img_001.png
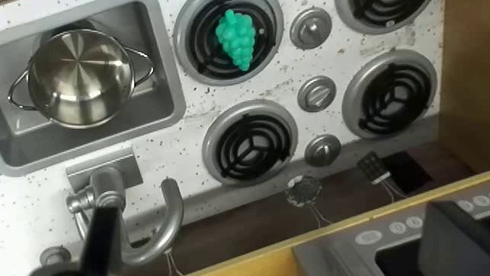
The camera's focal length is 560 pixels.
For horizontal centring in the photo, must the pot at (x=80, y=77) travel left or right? Right.
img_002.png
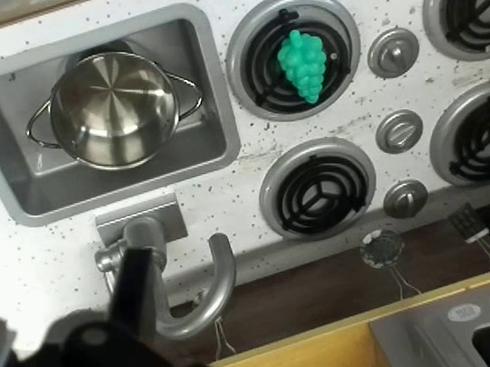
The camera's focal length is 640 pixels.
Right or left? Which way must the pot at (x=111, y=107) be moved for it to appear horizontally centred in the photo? Right.
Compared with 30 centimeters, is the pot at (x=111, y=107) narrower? Yes.
